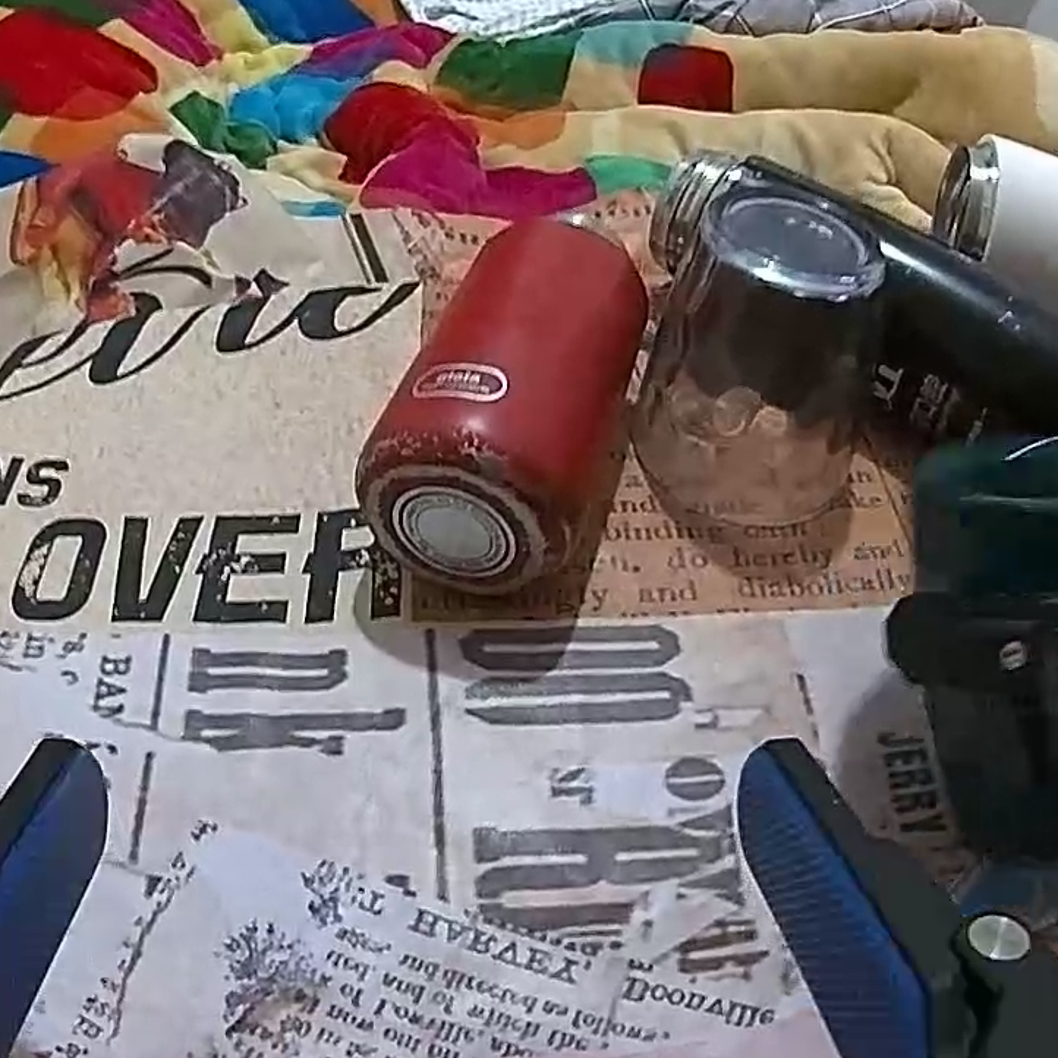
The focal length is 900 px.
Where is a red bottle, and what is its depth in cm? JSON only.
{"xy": [481, 475], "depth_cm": 20.8}
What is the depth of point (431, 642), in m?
0.24
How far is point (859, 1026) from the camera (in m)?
0.07
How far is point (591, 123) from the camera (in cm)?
65.3
